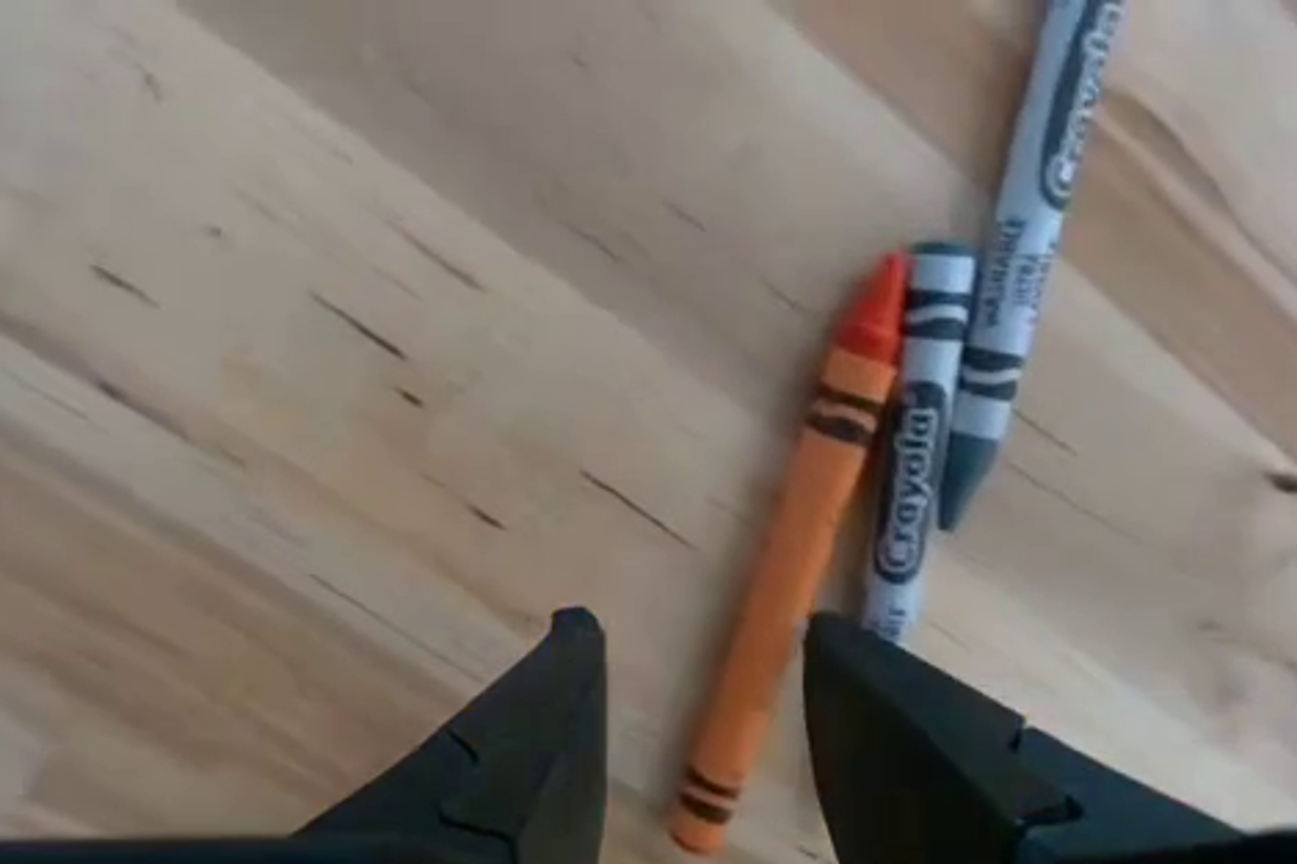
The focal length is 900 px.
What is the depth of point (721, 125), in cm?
11.8
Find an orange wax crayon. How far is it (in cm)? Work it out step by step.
Pixel: (787, 553)
Edges: (688, 849), (902, 254)
Apparent size = √((902 - 688)² + (849 - 254)²) = 632 px
Real size ≈ 9.4 cm
Distance = focal length × real size / apparent size = 900 × 9.4 / 632 = 13.4 cm
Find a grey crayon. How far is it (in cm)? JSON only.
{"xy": [917, 476], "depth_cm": 12.6}
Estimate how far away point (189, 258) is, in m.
0.114
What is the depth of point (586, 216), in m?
0.119
